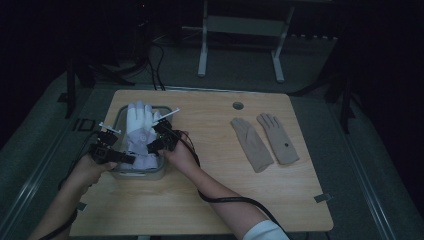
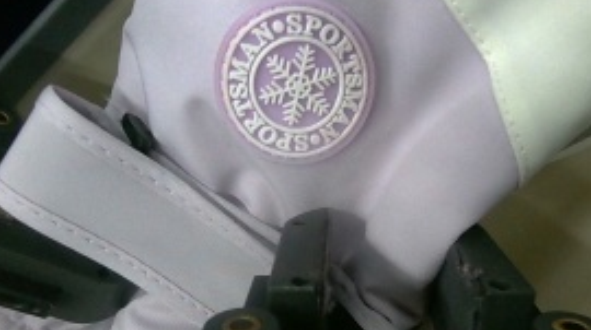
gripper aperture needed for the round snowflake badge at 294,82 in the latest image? 2.8 cm.
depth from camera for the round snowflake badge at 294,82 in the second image 8.6 cm.
